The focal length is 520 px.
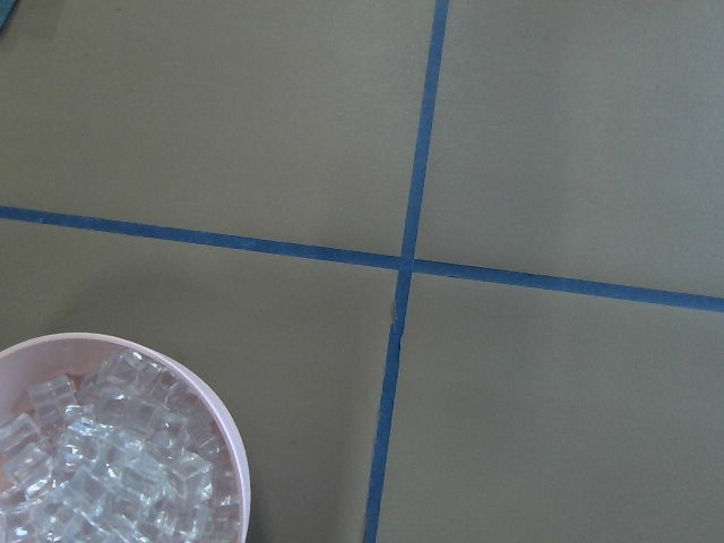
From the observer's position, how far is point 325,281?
394 mm

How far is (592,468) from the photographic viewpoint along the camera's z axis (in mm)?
366

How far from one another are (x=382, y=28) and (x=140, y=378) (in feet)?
1.031

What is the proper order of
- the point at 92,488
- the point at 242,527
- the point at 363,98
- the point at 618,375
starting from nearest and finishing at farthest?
the point at 242,527 < the point at 92,488 < the point at 618,375 < the point at 363,98

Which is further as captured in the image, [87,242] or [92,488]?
[87,242]

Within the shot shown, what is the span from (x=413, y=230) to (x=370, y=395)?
0.414 feet

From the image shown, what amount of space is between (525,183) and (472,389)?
158 mm

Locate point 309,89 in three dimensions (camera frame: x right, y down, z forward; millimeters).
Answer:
(-43, -142, 412)

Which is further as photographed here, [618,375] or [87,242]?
[87,242]

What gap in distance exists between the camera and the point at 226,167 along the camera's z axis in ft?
1.343

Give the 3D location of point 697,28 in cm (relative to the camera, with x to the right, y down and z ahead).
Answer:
(25.5, -18.4, 39.7)

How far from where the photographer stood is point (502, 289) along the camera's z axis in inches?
15.12

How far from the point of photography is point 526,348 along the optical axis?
1.240ft

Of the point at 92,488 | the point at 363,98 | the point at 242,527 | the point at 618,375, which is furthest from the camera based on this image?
the point at 363,98

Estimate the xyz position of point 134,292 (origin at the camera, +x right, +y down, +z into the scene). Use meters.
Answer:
(-0.176, 0.017, 0.403)

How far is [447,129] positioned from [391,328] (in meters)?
0.158

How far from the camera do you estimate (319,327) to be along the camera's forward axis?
0.390 meters

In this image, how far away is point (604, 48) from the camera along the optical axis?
40.0cm

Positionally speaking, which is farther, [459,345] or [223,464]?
[459,345]

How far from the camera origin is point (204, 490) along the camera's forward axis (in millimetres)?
322

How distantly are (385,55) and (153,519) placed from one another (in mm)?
365

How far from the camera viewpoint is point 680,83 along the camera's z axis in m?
0.393

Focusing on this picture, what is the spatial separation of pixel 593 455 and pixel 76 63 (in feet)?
1.645
